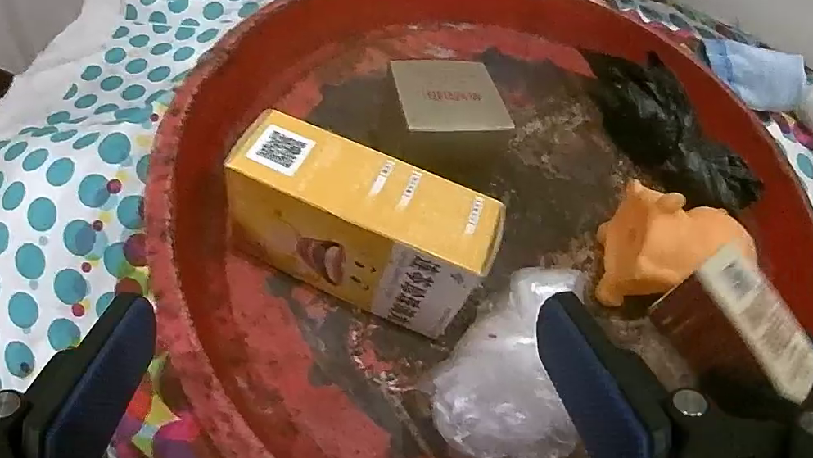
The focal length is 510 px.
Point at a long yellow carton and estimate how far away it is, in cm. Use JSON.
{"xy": [369, 228], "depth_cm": 14.4}
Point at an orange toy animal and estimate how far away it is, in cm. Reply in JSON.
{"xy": [656, 242], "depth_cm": 16.4}
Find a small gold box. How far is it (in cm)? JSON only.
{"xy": [446, 116], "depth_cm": 19.0}
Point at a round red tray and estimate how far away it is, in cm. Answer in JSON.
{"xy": [296, 383], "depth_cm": 15.9}
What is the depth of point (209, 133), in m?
0.21
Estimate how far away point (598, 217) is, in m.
0.22
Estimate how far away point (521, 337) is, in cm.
14.0
